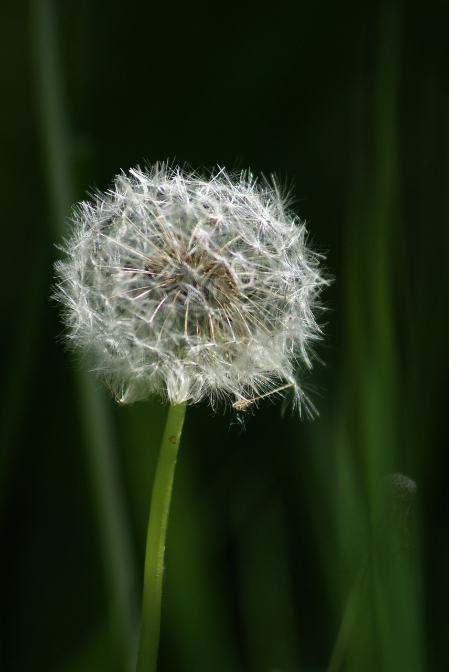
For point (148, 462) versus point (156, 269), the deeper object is point (148, 462).
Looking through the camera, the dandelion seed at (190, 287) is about 0.110 m away.
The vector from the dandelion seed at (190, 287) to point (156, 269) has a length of 0.007 m.
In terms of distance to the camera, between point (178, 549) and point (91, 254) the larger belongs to point (178, 549).
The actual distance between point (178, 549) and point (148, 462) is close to 0.020 m.
